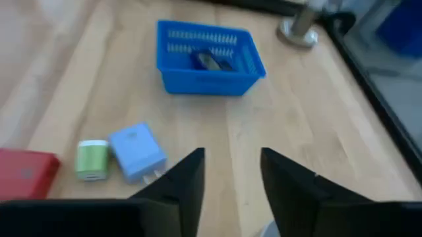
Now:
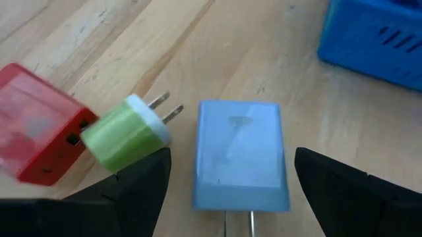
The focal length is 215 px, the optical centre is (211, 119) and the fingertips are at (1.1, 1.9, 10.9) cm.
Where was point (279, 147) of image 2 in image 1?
[154, 140]
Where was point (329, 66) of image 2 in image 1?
[175, 94]
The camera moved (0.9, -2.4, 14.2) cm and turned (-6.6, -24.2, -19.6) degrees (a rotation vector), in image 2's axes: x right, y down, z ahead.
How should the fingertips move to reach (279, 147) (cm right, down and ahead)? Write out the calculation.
In image 1: (154, 140)
Lens distortion: small
With the camera's turn undone = (154, 140) rotated by (6.6, 24.2, 19.6) degrees = (245, 111)
Disparity in y = 111 - 147 = -36 px
Pixels from centre = 111 - 119 = -8 px
Depth = (focal length * move down - pixels from centre * move ahead) / disparity = (215 * (-2.4) - (-8) * 14.2) / (-36) = (-516 - (-113.6)) / (-36) = -402.4 / (-36) = 11.2 cm
Right of the camera = (x - centre x) * depth / focal length = (279 - 211) * 11.2 / 215 = 3.5 cm
Down from the camera = (y - centre y) * depth / focal length = (147 - 119) * 11.2 / 215 = 1.5 cm
From the fingertips = (right, down, depth) - fingertips = (3.5, 1.5, 11.2) - (1.1, 1.9, 10.9) = (2.4, -0.4, 0.3) cm
If I closed now, would that point be between the fingertips? maybe
